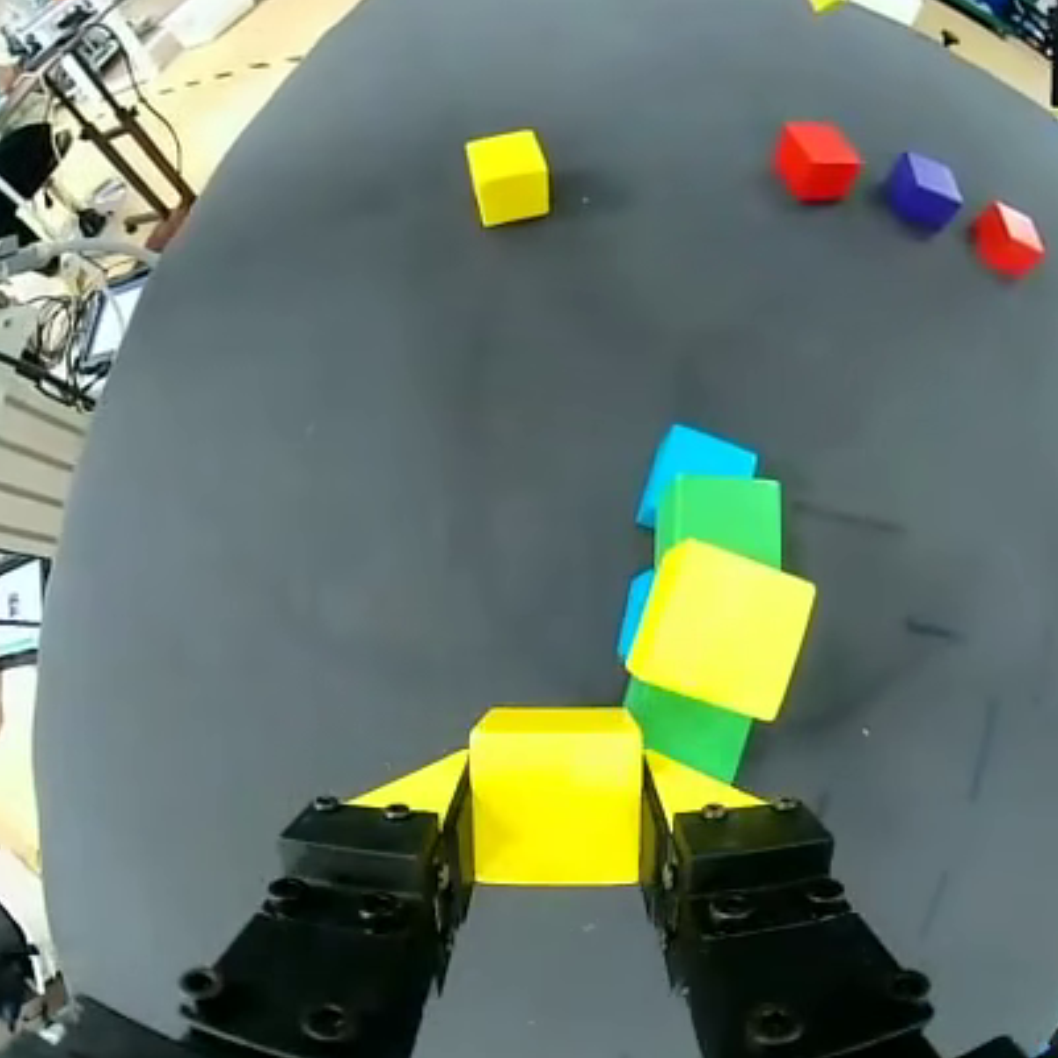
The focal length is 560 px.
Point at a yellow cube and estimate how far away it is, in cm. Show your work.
Pixel: (721, 634)
Edges: (699, 697), (746, 557)
Size in the image = √((746 - 699)² + (697 - 557)²) = 148 px
Real size ≈ 2.9 cm
Depth = focal length × real size / size in the image = 560 × 2.9 / 148 = 11.0 cm
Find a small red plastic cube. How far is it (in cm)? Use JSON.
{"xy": [819, 164], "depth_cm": 19.5}
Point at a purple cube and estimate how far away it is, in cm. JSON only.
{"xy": [924, 199], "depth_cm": 20.1}
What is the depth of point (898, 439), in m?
0.21
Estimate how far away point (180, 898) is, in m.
0.18
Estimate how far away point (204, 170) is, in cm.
111.2
